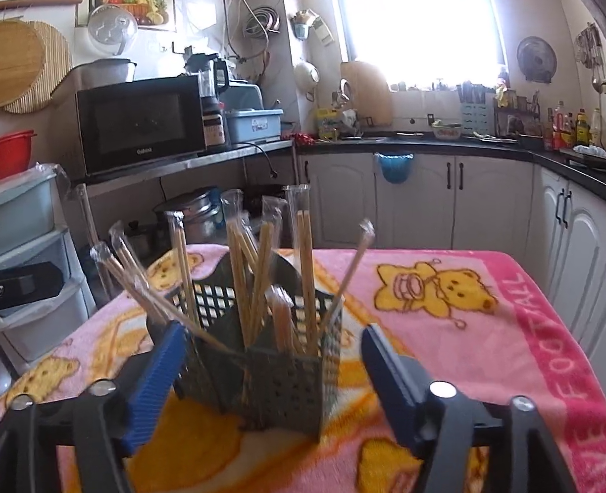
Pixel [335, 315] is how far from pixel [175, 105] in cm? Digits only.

85.4

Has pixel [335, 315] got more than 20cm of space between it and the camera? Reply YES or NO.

YES.

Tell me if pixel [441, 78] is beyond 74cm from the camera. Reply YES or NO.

YES.

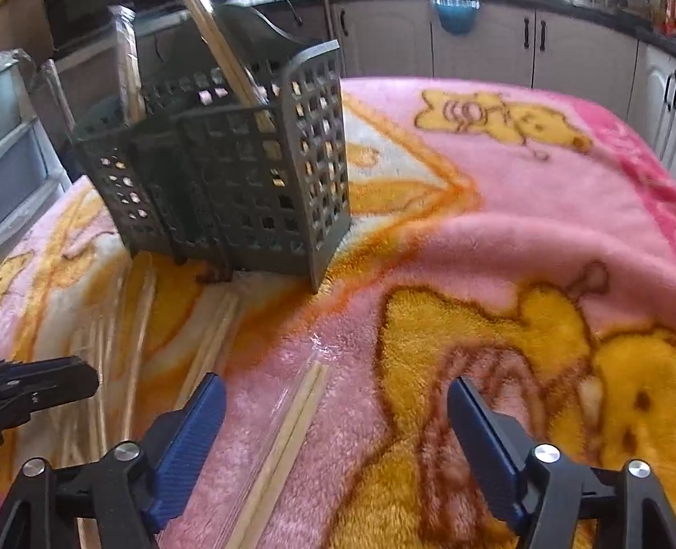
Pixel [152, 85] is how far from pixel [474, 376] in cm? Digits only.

29.2

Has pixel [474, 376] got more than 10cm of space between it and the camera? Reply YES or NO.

YES.

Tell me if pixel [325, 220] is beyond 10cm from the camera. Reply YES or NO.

YES.

